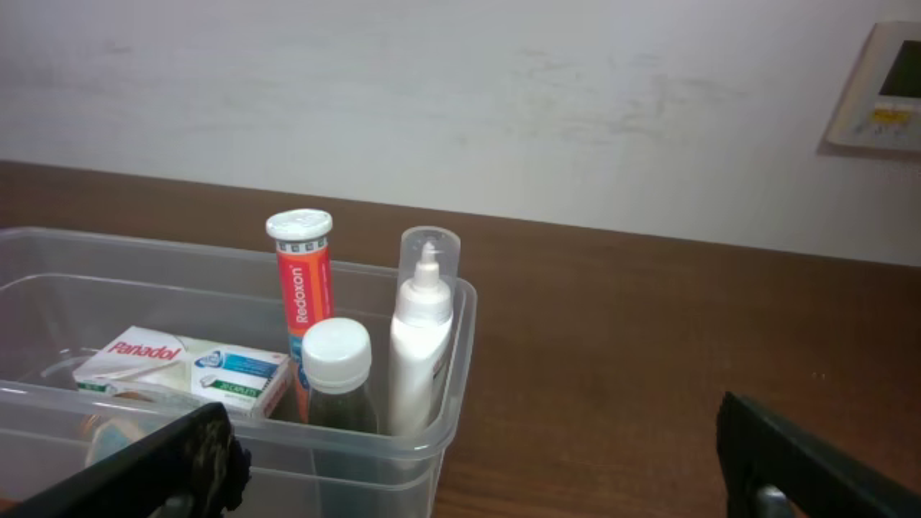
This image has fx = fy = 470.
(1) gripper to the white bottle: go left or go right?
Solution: left
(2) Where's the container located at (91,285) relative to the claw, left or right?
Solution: left
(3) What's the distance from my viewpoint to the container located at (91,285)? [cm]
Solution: roughly 32.5cm
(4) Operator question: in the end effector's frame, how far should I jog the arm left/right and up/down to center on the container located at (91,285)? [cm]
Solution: 25.8cm to the left, 8.2cm down
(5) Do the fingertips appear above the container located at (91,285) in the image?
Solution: no
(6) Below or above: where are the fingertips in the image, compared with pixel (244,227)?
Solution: below
